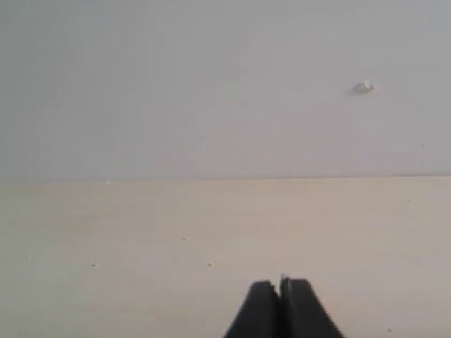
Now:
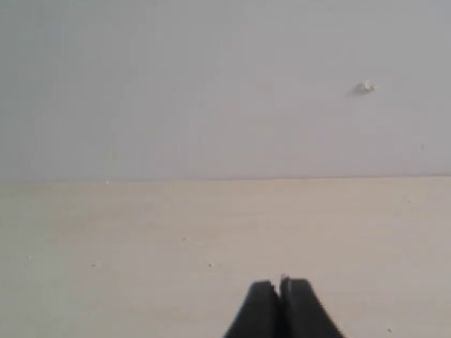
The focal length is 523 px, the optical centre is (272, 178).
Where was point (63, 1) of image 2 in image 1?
[62, 1]
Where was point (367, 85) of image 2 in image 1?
[366, 85]
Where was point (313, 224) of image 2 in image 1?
[313, 224]
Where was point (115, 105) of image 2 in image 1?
[114, 105]
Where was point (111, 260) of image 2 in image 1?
[110, 260]
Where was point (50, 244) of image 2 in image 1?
[49, 244]
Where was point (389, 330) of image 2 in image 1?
[389, 329]
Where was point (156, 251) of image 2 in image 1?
[155, 251]
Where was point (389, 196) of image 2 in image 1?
[389, 196]
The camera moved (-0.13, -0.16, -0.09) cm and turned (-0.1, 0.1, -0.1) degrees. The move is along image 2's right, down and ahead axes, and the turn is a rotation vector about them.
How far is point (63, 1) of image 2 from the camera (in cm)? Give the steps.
Match in image 1: (62, 1)
Lens distortion: small
With the camera's turn undone = (62, 1) rotated by (0.1, -0.1, 0.1) degrees = (61, -1)
Shift in x = 61 - 63 = -2 px, too small to triangulate
Depth by eye: about 59.3 cm
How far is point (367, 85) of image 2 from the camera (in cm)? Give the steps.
Match in image 1: (366, 85)
Lens distortion: small
With the camera's turn undone = (366, 85) rotated by (0.1, -0.1, 0.1) degrees = (365, 84)
Shift in x = 365 - 367 = -2 px, too small to triangulate
Depth by eye: about 65.0 cm
